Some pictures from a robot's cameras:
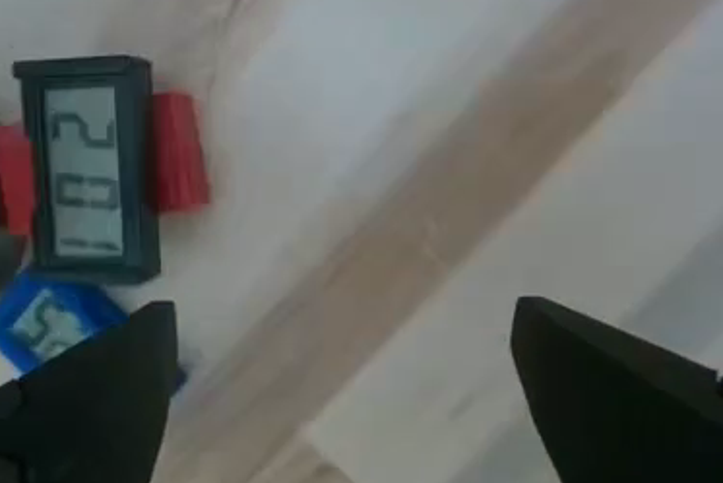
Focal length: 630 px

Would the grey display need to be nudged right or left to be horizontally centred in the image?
Right
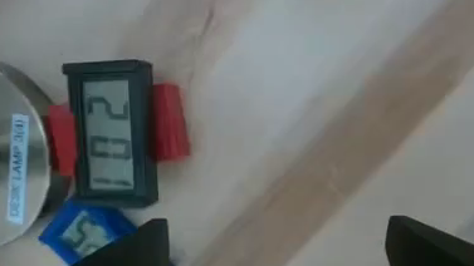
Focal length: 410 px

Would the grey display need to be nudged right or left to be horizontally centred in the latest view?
Right
